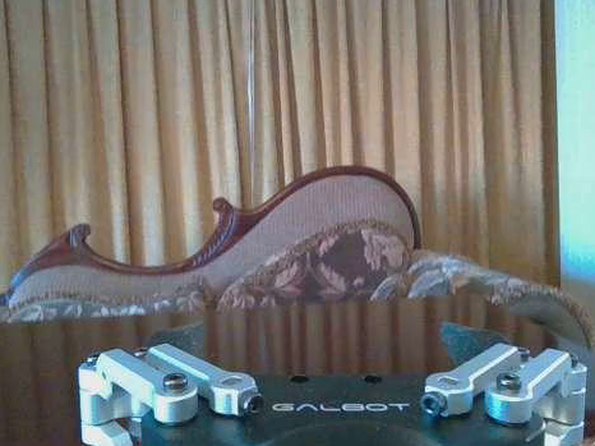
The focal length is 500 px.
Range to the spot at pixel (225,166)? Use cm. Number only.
249.7
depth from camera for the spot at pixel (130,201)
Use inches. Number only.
98.6
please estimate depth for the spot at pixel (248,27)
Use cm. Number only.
249.1
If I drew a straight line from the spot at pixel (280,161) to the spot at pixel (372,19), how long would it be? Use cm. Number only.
88.5
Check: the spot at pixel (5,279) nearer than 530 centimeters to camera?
yes
